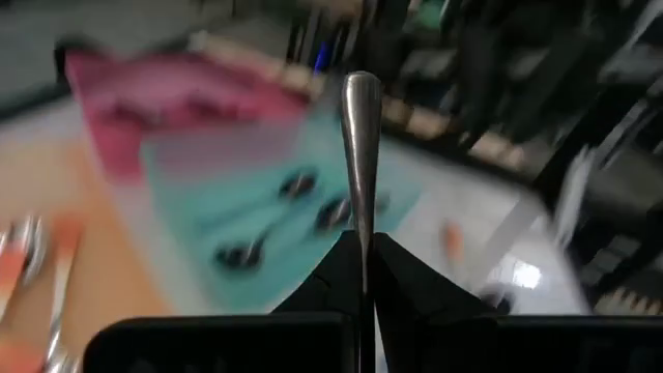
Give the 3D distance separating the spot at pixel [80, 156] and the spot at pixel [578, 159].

686 mm

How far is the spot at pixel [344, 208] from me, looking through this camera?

388 mm

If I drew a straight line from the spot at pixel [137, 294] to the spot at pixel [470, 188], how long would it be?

486 mm

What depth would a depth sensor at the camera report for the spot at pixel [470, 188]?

553 mm

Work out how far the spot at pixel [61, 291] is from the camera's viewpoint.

253 mm

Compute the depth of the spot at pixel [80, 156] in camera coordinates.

358 mm

